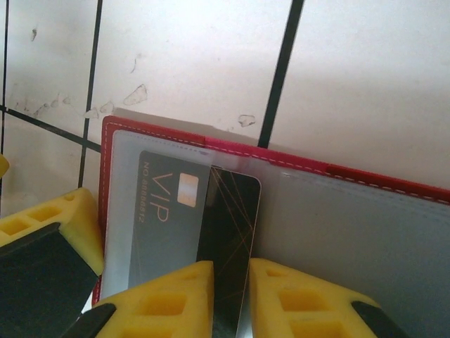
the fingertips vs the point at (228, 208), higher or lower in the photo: lower
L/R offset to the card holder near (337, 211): right: 3 cm
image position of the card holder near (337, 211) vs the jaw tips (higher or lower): higher
